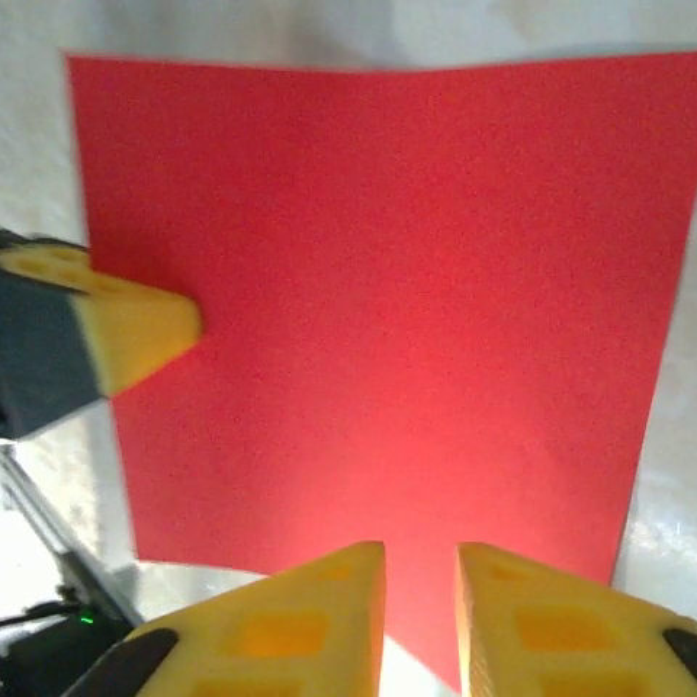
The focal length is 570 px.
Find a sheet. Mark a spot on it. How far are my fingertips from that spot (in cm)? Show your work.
Where the fingertips would meet: at (422, 570), depth ~ 9.3 cm
Sheet: at (391, 278), depth ~ 17.9 cm
Ahead = object depth - fingertip depth = 17.9 - 9.3 = 8.6 cm
Right of the fingertips ~ -0.9 cm
Down from the fingertips ~ -5.9 cm
Distance = sqrt(ahead**2 + right**2 + down**2) = sqrt(8.6**2 + (-0.9)**2 + (-5.9)**2) = 10.5 cm
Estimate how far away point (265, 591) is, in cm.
7.3
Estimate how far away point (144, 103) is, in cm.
18.2
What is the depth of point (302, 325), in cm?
19.7
